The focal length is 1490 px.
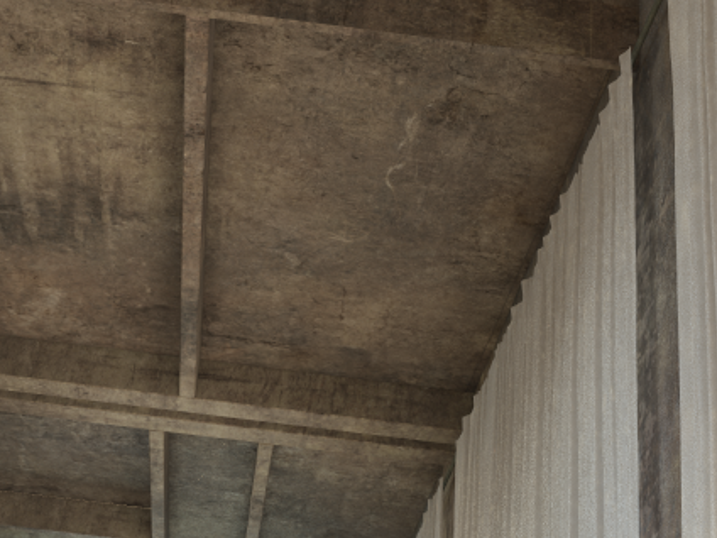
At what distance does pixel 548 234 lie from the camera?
13916mm

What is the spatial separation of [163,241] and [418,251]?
8.99 ft

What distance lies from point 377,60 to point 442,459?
738cm

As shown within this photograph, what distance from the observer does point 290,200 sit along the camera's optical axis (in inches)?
592

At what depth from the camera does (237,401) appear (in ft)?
59.2

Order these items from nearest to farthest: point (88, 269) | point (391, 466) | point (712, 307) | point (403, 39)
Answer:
point (712, 307) < point (403, 39) < point (88, 269) < point (391, 466)

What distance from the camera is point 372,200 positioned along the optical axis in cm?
1493

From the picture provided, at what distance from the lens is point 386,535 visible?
908 inches

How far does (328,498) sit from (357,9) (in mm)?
11415

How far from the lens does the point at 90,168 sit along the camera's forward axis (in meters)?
14.8

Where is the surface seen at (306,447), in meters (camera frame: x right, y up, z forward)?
(-0.67, -2.30, 19.01)

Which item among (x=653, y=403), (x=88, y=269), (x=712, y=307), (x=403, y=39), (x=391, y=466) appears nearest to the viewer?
(x=712, y=307)

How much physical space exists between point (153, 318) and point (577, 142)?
6.00 metres

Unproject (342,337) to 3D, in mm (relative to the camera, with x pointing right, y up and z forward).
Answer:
(-194, -811, 17496)

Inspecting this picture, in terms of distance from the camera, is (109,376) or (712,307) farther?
(109,376)

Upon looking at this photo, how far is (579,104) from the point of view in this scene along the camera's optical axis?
1335cm

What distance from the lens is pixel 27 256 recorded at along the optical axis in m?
16.4

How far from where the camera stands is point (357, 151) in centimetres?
1422

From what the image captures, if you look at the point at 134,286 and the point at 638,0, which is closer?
the point at 638,0

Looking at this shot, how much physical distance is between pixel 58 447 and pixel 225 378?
13.4 feet

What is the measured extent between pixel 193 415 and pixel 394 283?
149 inches

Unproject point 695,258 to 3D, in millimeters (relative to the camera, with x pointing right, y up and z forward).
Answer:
(2019, 62, 9010)

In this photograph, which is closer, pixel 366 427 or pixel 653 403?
pixel 653 403
